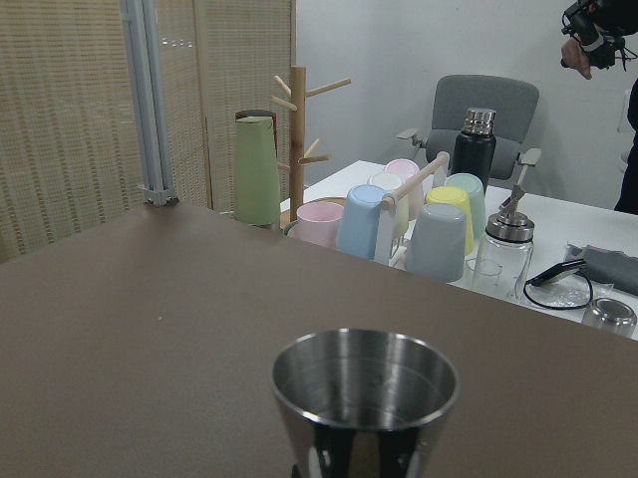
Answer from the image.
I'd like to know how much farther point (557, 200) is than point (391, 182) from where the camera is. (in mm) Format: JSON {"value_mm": 419}
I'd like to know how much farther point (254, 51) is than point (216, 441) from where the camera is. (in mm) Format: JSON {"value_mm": 1292}
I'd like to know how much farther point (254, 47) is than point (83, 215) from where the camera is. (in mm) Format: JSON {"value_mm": 455}
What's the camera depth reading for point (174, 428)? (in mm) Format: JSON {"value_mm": 331}
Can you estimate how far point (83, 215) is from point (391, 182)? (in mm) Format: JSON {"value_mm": 856}
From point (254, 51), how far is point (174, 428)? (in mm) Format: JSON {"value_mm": 1516}
